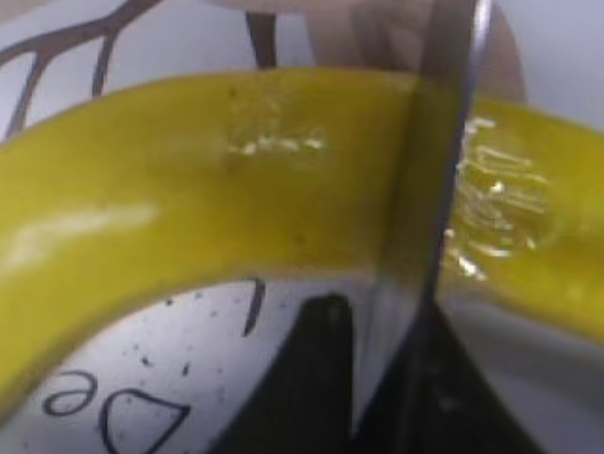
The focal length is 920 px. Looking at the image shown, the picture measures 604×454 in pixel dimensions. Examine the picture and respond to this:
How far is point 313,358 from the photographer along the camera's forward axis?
10.2 cm

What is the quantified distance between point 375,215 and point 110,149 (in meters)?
0.04

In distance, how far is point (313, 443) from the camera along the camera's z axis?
0.285ft

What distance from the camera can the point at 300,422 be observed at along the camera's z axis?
0.09 m

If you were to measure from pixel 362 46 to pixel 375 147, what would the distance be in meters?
0.03

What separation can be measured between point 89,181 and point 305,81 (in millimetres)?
35

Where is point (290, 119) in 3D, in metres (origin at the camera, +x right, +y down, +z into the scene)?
(-0.002, -0.016, 0.134)

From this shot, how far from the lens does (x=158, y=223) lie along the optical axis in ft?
0.41

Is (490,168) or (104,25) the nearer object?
(490,168)

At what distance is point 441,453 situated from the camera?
0.279 feet

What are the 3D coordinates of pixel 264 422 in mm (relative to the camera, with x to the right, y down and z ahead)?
(-3, 18, 90)

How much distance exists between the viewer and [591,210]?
13.5 centimetres

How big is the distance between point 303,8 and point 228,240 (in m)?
0.05

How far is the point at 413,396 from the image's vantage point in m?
0.09

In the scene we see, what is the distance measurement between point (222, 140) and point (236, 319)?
0.04 m

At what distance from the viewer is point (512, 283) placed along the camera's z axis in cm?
13.4

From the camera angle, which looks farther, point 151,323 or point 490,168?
point 151,323

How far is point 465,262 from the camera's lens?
133 millimetres

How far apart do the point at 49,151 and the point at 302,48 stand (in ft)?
0.16

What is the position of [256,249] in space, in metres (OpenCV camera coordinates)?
(-0.006, 0.003, 0.130)
